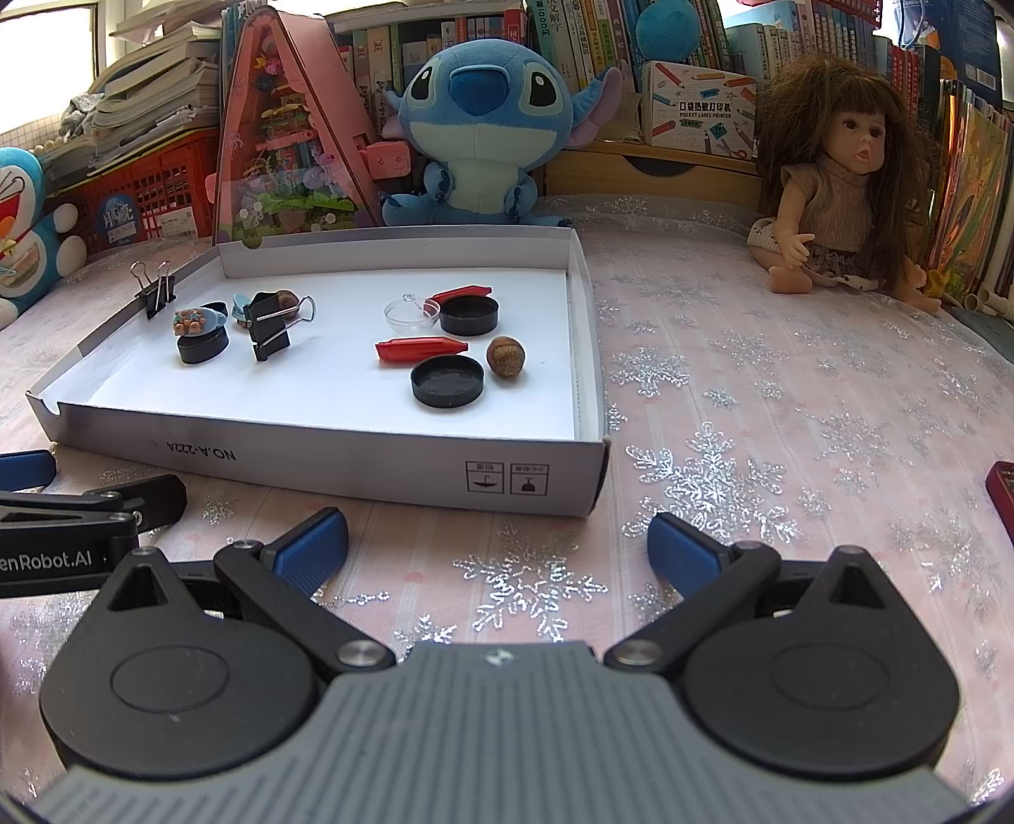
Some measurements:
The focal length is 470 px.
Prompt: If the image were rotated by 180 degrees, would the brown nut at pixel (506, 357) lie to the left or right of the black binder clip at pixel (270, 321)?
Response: Left

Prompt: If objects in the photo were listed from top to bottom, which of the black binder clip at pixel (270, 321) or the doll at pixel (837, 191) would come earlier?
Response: The doll

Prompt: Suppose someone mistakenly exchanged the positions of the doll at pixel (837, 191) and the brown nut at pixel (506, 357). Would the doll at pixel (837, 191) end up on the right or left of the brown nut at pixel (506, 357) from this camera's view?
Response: Left

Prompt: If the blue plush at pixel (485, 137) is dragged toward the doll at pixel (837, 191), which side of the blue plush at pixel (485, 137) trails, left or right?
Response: Left

